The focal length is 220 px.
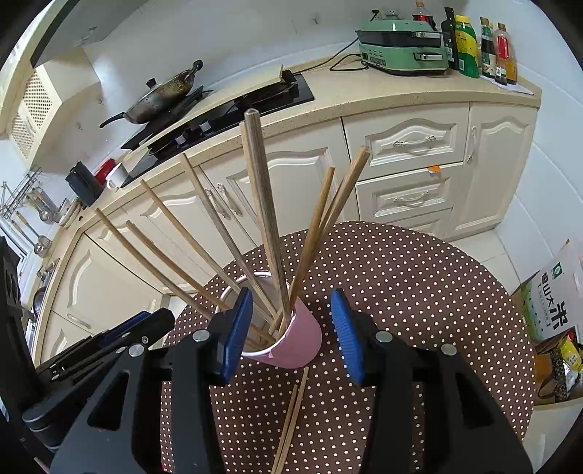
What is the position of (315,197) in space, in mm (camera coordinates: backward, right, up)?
(-693, 76, 125)

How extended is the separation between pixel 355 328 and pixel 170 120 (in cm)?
76.4

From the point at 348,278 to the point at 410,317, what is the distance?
3.90 inches

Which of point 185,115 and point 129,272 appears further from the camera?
point 129,272

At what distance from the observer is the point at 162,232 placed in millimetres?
796

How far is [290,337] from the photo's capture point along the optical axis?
169 mm

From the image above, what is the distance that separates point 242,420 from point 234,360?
9.03 inches

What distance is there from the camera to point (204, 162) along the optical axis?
1.868ft

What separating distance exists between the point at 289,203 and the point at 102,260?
100.3 cm

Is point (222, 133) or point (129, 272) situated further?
point (129, 272)

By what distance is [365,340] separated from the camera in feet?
0.259

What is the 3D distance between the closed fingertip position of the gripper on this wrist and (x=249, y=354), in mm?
75

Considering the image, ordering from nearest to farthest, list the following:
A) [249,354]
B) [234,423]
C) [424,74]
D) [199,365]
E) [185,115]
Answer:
[199,365]
[249,354]
[234,423]
[424,74]
[185,115]

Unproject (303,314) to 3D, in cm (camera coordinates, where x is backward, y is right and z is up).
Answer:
(-19.3, 1.1, -6.8)

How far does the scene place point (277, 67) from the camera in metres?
0.642

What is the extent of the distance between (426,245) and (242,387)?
316 millimetres

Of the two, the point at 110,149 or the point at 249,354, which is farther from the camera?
the point at 110,149

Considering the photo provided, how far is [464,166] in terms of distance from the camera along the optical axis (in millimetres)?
569

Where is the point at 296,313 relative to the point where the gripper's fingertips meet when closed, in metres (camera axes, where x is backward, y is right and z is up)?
(-0.045, 0.003, -0.024)

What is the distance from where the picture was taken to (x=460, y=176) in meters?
0.605

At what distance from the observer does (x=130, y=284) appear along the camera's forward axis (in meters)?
1.009

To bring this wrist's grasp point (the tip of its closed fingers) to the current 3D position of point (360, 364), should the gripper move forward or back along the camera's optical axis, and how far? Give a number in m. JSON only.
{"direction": "back", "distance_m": 0.061}

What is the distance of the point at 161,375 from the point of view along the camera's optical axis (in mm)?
65

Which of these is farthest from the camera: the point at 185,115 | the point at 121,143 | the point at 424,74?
the point at 121,143

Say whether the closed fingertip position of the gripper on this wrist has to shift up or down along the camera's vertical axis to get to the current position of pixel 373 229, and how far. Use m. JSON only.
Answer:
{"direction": "up", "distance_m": 0.049}

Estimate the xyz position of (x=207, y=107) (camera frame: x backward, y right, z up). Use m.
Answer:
(-0.560, -0.250, 0.390)

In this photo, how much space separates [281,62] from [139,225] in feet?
3.051
